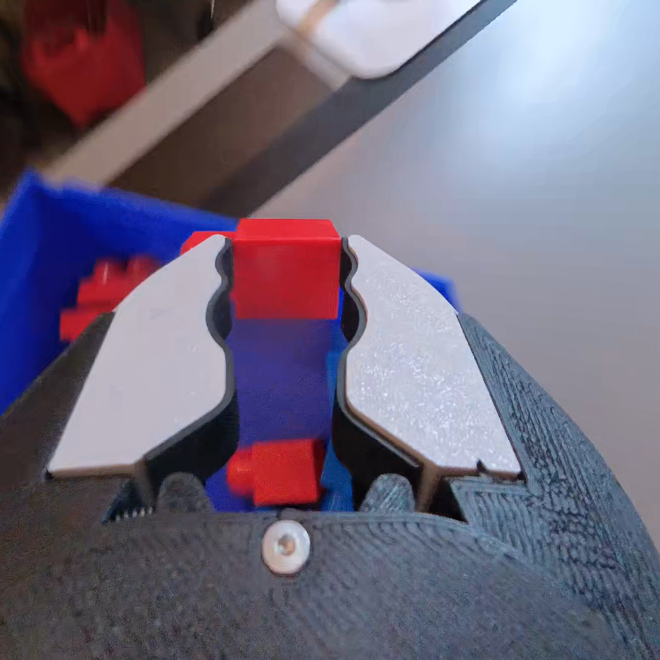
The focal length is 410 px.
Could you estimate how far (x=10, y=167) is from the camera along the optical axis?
4.544ft

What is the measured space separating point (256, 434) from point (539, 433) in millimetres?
240

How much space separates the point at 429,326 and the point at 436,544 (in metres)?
0.047

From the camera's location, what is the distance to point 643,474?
0.254 metres

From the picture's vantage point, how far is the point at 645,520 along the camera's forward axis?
251 mm

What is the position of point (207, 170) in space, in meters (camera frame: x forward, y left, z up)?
(0.341, 0.112, 0.145)

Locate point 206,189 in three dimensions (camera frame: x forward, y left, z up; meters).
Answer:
(0.338, 0.111, 0.125)

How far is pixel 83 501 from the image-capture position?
0.059m

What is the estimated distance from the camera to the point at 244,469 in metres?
0.259

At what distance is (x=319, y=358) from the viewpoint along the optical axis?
11.58 inches

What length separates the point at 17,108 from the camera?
137.9cm

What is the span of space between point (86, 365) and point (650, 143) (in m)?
0.358

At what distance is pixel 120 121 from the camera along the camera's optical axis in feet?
1.215

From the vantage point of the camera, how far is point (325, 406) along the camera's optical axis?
28.8 centimetres

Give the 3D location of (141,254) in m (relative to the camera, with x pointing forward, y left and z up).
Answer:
(0.311, 0.154, 0.061)

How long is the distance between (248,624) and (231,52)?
1.468 ft
